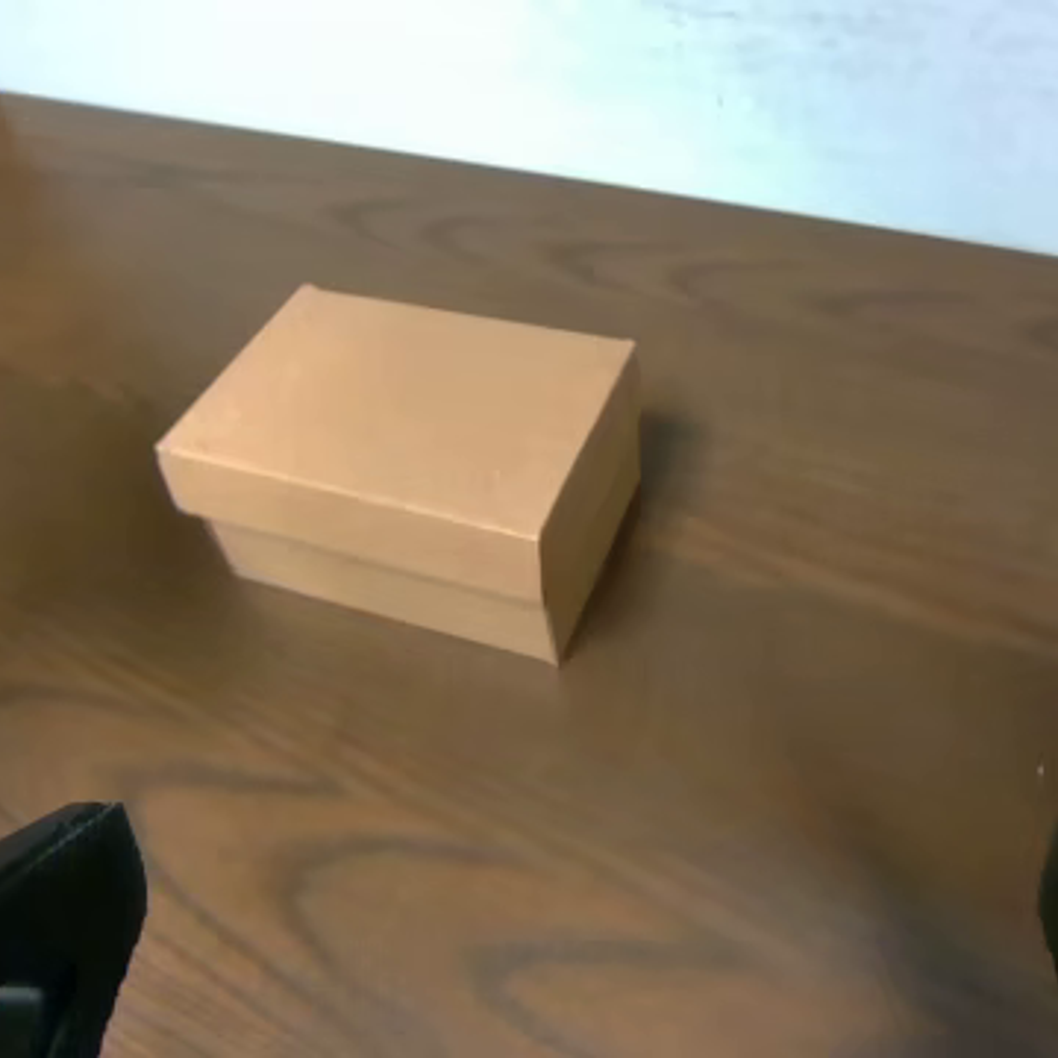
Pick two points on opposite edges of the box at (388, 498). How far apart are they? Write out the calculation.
Physical size ≈ 15.6 cm
Edge pixels: (359, 606), (438, 314)
Size in pixels = √((438 - 359)² + (606 - 314)²) = 302 px
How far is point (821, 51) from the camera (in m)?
0.642
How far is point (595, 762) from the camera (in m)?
0.435
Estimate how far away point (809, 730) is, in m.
0.438
